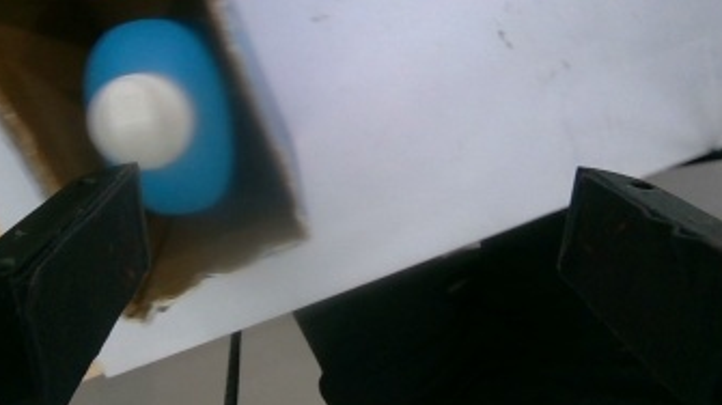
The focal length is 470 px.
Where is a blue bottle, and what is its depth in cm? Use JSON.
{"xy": [156, 93], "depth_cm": 17.3}
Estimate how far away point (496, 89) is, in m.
0.375
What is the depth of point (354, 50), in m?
0.354
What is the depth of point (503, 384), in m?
0.524
